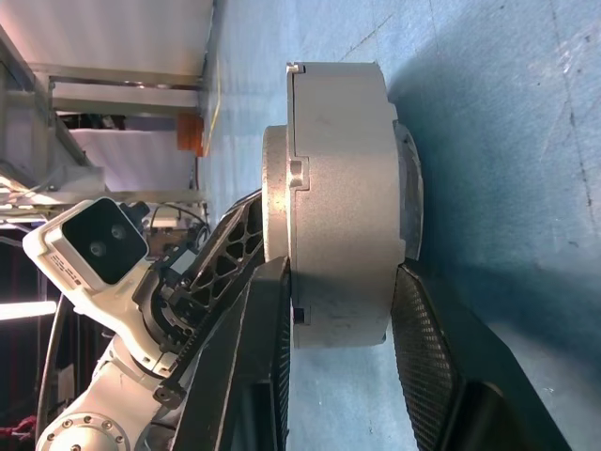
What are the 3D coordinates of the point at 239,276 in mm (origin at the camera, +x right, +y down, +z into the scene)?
(-24, 22, 162)

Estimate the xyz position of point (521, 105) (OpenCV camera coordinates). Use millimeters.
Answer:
(55, -29, 89)

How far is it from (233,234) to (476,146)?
0.095 m

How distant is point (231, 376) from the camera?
0.062 m

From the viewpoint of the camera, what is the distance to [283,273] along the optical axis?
0.081 meters

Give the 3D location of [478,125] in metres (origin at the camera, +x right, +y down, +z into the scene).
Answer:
(0.051, -0.028, 0.103)

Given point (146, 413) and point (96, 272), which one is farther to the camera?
point (146, 413)

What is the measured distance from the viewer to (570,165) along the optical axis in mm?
79

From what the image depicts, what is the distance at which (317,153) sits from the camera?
0.285ft

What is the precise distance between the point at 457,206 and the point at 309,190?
0.051 m

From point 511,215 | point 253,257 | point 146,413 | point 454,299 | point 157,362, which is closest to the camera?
point 454,299

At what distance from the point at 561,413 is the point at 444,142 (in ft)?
0.252

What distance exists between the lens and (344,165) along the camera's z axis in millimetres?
86

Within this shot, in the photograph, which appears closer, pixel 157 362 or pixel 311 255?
pixel 311 255

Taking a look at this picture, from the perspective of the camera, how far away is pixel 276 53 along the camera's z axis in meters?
0.306

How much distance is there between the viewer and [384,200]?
3.33 inches

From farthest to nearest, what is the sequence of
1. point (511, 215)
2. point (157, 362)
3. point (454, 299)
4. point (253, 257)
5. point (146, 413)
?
1. point (146, 413)
2. point (157, 362)
3. point (253, 257)
4. point (511, 215)
5. point (454, 299)

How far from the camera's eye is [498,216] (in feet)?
0.317

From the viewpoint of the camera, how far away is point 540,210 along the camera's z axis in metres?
0.086

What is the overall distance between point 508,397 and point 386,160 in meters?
0.052

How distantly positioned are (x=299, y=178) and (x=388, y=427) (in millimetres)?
120

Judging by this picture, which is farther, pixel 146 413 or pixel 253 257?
pixel 146 413

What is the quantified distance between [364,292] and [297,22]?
0.227 metres
